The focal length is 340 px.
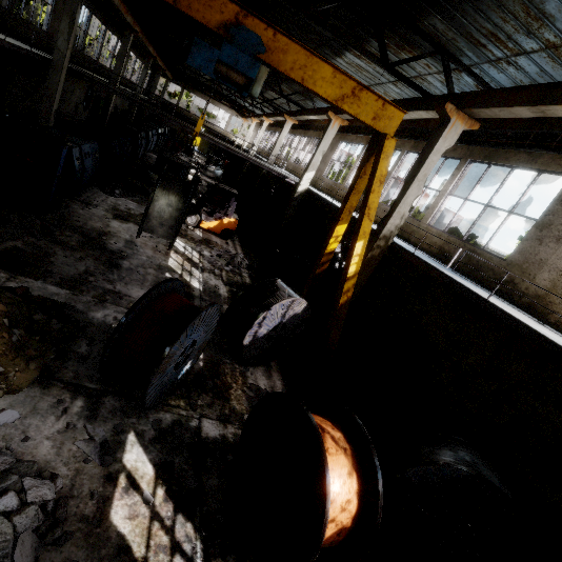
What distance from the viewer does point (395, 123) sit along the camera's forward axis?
8867 millimetres

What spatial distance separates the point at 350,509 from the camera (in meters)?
4.19

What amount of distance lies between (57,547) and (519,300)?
34.7 ft

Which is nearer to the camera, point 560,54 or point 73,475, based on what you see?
point 73,475

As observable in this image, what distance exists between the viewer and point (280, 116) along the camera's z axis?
1123 inches

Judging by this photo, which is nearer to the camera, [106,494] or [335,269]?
[106,494]

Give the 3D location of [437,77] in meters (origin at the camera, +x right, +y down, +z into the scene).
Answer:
(5.51, -7.27, 12.19)

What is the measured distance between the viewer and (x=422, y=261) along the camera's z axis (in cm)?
916

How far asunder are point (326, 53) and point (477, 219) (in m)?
10.0

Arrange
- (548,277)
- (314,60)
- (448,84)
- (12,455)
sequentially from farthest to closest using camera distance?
1. (448,84)
2. (548,277)
3. (314,60)
4. (12,455)

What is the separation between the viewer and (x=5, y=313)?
5477 mm

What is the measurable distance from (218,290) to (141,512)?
745 cm

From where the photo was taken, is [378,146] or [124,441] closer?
[124,441]

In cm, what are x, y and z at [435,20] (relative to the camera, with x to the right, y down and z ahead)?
(410, -701, 917)

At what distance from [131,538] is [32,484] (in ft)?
4.34

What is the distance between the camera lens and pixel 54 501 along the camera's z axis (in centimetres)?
389

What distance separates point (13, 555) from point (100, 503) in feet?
3.38

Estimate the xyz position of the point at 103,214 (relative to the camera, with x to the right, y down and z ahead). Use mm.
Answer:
(-6748, -2561, 12281)

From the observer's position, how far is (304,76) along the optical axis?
791cm

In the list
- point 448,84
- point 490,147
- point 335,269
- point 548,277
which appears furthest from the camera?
point 335,269

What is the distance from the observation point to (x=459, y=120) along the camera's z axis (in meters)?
9.23

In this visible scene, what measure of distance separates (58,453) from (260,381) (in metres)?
4.40

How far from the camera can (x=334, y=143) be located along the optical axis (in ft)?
78.9
